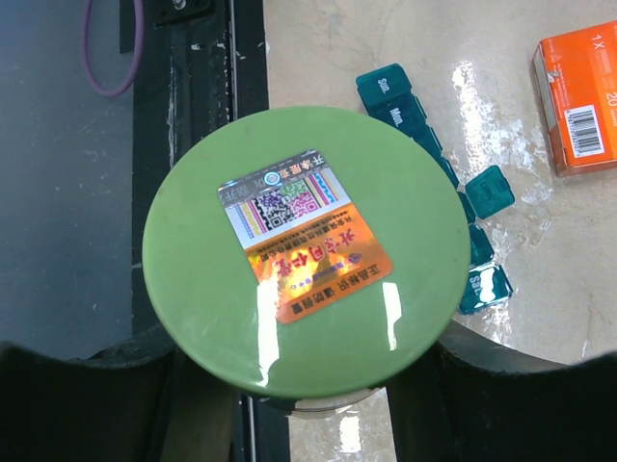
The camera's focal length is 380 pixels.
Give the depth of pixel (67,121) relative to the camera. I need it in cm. 42.1 centimeters from the camera.
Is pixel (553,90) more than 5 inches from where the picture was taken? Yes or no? yes
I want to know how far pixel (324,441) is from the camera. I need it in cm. It's 30.7 centimeters away.
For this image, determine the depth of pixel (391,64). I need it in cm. Somewhere near 30.3 centimeters.
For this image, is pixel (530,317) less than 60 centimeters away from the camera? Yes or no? yes
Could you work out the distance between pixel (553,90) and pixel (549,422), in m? Best guess: 0.292 meters.
